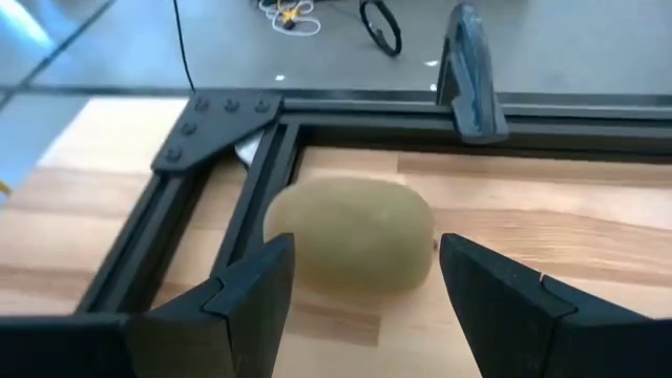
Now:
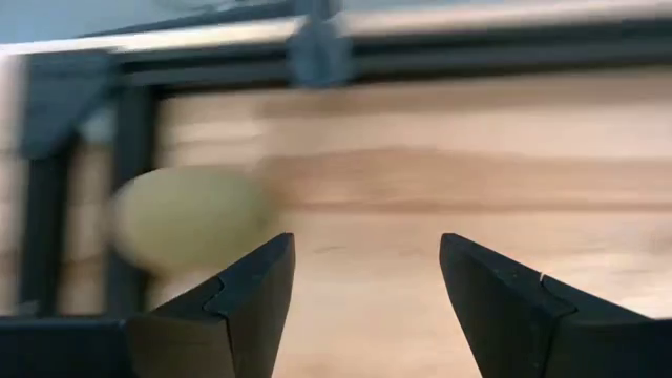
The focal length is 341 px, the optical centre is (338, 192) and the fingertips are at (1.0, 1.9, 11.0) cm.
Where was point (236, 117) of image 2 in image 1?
[381, 168]
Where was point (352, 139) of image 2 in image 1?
[491, 199]
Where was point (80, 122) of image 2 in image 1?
[229, 150]
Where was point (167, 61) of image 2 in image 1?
[329, 112]
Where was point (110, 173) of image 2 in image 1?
[246, 198]
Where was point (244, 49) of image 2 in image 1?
[405, 109]
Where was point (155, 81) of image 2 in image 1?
[316, 125]
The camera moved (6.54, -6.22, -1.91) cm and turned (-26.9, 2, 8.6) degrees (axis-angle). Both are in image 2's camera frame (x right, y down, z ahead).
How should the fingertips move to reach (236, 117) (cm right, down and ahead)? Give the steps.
Same point in image 1: (381, 168)
Lens distortion: small
With the camera's turn undone = (381, 168) rotated by (26.9, -2, -8.6) degrees = (357, -18)
Shift in y = -18 - 117 = -135 px
Pixels from centre = -18 - 192 = -210 px
Depth = (focal length × move down - pixels from centre × move ahead) / shift = (341 × (-6.22) - (-210) × (-1.91)) / (-135) = (-2121.02 - 401.1) / (-135) = -2522.12 / (-135) = 18.7 cm
Right of the camera = (x - centre x) × depth / focal length = (236 - 338) × 18.7 / 341 = -5.6 cm
Down from the camera = (y - centre y) × depth / focal length = (117 - 192) × 18.7 / 341 = -4.1 cm
From the fingertips = (right, down, depth) - fingertips = (-5.6, -4.1, 18.7) - (1.0, 1.9, 11.0) = (-6.6, -6.0, 7.7) cm
Between the fingers? no
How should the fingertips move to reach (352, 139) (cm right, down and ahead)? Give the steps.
Same point in image 1: (491, 199)
Lens distortion: small
With the camera's turn undone = (491, 199) rotated by (26.9, -2, -8.6) degrees = (481, 3)
Shift in y = 3 - 139 = -136 px
Pixels from centre = 3 - 192 = -189 px
Depth = (focal length × move down - pixels from centre × move ahead) / shift = (341 × (-6.22) - (-189) × (-1.91)) / (-136) = (-2121.02 - 360.99) / (-136) = -2482.01 / (-136) = 18.3 cm
Right of the camera = (x - centre x) × depth / focal length = (352 - 338) × 18.3 / 341 = 0.8 cm
Down from the camera = (y - centre y) × depth / focal length = (139 - 192) × 18.3 / 341 = -2.8 cm
From the fingertips = (right, down, depth) - fingertips = (0.8, -2.8, 18.3) - (1.0, 1.9, 11.0) = (-0.2, -4.7, 7.3) cm
Between the fingers? no
